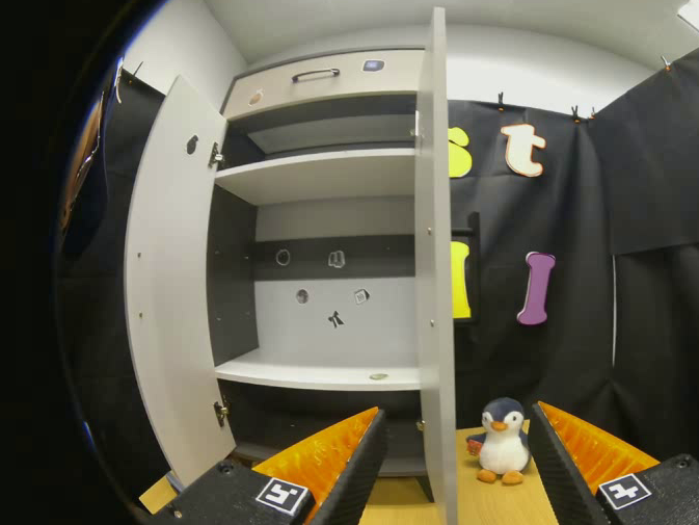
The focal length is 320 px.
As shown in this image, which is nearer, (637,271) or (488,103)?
(637,271)

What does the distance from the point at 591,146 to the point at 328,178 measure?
3.380 feet

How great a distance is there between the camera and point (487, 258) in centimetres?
96.5

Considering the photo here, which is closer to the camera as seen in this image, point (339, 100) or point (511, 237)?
point (339, 100)

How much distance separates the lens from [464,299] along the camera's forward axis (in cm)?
95.1

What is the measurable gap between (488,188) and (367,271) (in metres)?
0.532

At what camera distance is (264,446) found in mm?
627

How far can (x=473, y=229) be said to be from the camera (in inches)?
37.15

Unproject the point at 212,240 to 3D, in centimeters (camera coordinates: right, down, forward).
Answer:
(-35.2, -7.2, 71.6)

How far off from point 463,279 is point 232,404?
82.1 cm

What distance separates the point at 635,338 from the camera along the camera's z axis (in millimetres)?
702

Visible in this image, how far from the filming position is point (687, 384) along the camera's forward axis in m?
0.410

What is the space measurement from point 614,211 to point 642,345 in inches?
22.48

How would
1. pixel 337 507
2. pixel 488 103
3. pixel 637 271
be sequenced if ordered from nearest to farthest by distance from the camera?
pixel 337 507, pixel 637 271, pixel 488 103

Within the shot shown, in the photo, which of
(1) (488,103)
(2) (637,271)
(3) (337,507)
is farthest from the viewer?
(1) (488,103)

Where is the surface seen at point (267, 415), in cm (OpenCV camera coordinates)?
(-29.2, 50.0, 83.1)

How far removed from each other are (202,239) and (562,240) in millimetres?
1127

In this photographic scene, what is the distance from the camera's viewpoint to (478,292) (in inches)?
37.13

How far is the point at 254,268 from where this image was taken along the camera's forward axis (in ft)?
3.127

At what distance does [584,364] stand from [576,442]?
1.153 m

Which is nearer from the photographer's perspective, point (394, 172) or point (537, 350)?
point (394, 172)

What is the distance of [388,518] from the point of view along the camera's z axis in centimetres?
40.5

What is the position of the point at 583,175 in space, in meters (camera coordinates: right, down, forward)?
(0.833, -0.422, 0.901)
